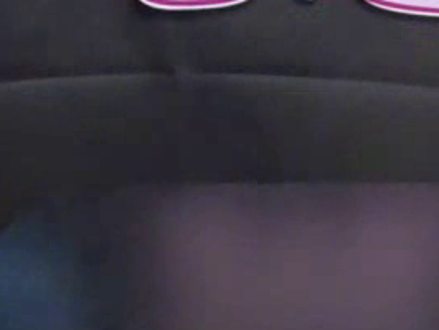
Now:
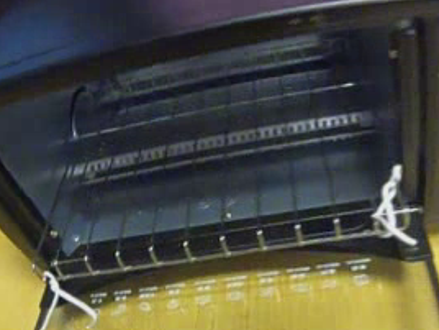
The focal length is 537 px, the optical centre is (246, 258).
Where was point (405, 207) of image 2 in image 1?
out of view
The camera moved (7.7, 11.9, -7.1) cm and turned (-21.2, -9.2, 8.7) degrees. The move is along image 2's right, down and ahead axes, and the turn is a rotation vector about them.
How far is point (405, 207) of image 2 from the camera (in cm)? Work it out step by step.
Match in image 1: out of view, so can't triangulate
Estimated depth ≈ 34.9 cm
